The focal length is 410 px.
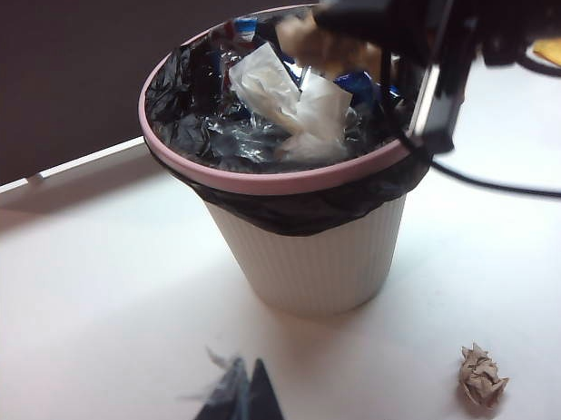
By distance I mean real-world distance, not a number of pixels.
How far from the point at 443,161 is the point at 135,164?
50.3cm

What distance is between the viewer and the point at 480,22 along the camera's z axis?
0.590ft

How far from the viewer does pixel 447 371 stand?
0.419m

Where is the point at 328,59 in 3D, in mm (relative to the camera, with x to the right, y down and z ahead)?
(32, -100, 273)

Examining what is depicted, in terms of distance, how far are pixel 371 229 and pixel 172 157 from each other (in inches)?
6.84

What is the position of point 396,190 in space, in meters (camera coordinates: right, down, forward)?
(0.079, -0.013, 0.279)

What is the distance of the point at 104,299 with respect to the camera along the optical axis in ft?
1.785

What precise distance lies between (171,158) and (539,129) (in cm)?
57.9

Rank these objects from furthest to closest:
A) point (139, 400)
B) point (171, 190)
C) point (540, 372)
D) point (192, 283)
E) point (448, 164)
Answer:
point (171, 190), point (448, 164), point (192, 283), point (139, 400), point (540, 372)

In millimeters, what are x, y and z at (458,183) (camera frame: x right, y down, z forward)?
(251, -37, 577)

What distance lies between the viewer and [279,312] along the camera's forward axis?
49.1cm

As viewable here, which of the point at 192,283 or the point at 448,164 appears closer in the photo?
the point at 192,283

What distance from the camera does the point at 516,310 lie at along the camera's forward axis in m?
0.448

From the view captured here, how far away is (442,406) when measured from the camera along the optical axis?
399mm

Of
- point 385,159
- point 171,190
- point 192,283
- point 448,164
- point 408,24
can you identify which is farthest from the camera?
point 171,190

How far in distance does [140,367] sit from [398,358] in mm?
288

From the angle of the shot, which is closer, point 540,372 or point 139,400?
point 540,372

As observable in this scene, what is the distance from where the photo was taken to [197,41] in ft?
1.326

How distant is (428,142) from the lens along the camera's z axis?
0.183m

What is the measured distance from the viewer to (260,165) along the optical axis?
0.286 m

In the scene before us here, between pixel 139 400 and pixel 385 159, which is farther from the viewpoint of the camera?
pixel 139 400

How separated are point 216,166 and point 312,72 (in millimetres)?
121

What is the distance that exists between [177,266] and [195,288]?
0.047m
